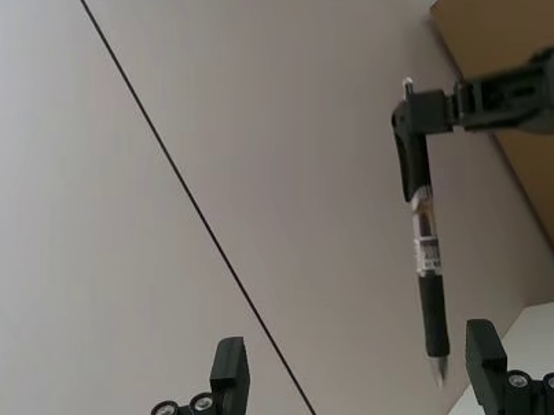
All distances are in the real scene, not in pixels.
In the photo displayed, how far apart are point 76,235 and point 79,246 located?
1.0cm

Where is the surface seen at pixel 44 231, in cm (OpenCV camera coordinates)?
(-20.2, 2.0, 49.8)

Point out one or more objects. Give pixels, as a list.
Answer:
- held pen (428,267)

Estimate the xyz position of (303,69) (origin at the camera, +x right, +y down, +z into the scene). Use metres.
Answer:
(0.035, -0.184, 0.710)

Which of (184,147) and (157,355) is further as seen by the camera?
(184,147)

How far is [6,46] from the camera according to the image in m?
0.519

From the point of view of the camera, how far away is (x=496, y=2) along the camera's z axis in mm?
780

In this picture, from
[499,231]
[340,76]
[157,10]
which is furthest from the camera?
[499,231]

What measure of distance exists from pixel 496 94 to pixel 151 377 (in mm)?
411

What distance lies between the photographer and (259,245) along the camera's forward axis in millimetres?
610

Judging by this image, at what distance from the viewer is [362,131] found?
74.1 cm

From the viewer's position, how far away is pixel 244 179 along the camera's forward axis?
62.2 cm

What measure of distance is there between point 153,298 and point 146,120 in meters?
0.184

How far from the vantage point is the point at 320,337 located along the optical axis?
0.619 metres

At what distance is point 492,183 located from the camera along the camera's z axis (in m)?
0.862

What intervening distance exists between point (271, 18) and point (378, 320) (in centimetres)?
41.1

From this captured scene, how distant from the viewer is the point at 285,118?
0.673m

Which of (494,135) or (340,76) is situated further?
(494,135)
